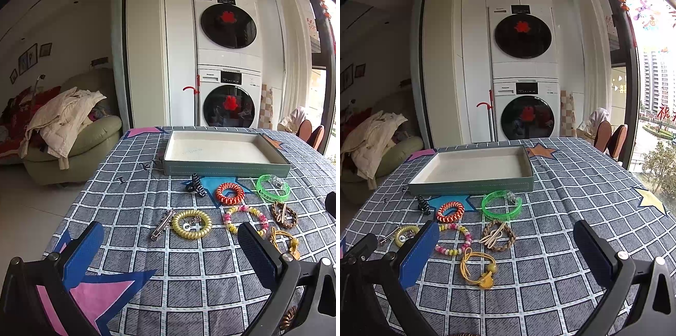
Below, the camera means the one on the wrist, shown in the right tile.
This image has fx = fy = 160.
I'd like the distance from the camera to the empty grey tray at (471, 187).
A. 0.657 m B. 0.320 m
B
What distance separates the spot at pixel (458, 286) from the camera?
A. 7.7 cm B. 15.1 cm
B
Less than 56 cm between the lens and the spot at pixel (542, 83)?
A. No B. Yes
A
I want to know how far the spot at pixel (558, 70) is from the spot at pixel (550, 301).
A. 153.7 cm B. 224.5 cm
A
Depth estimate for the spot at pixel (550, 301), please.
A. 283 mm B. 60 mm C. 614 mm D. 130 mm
D
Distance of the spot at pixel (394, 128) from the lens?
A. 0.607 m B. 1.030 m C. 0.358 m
B
